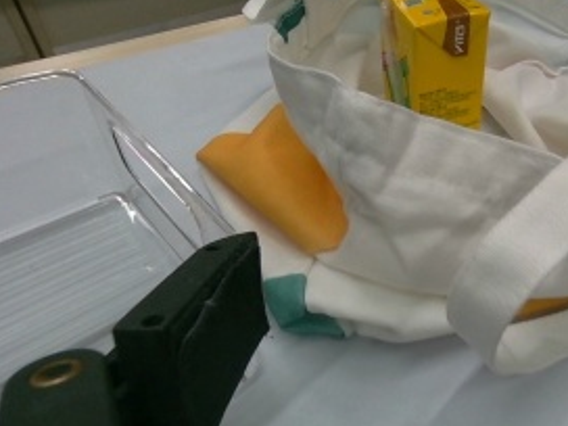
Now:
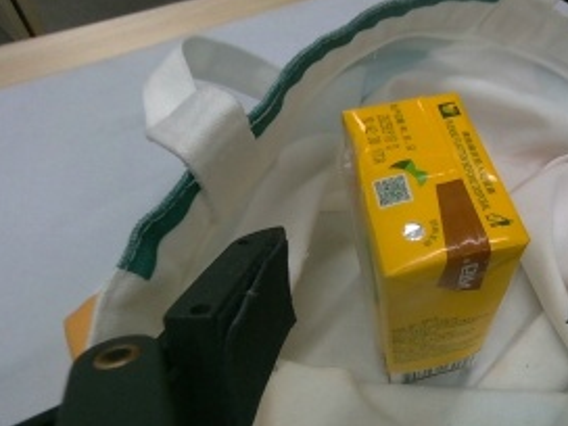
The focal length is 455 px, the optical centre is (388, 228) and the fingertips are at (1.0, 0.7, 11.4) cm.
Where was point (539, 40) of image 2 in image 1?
out of view
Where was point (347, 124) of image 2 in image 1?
out of view
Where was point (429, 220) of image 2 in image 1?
[435, 8]
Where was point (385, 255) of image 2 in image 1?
[412, 19]
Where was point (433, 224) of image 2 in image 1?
[437, 9]
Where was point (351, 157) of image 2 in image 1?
out of view
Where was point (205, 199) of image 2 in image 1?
[306, 22]
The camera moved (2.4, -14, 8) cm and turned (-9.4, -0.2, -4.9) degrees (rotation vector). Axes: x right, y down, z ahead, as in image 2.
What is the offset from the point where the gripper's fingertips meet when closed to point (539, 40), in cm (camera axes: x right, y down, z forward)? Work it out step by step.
Match in image 1: out of view, so can't triangulate
Estimated depth: about 24.3 cm
Right of the camera = (x - centre x) * depth / focal length = (539 - 388) * 24.3 / 455 = 8.1 cm
Down from the camera = (y - centre y) * depth / focal length = (40 - 228) * 24.3 / 455 = -10.0 cm
Offset = (right, down, depth) - fingertips = (8.1, -10.0, 24.3) - (1.0, 0.7, 11.4) = (7.1, -10.7, 12.9) cm
Between the fingers? no
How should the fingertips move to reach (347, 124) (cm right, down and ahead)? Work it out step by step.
Match in image 1: out of view, so can't triangulate
Estimated depth: about 14.7 cm
Right of the camera = (x - centre x) * depth / focal length = (347 - 388) * 14.7 / 455 = -1.3 cm
Down from the camera = (y - centre y) * depth / focal length = (124 - 228) * 14.7 / 455 = -3.4 cm
Offset = (right, down, depth) - fingertips = (-1.3, -3.4, 14.7) - (1.0, 0.7, 11.4) = (-2.3, -4.1, 3.3) cm
Between the fingers? no
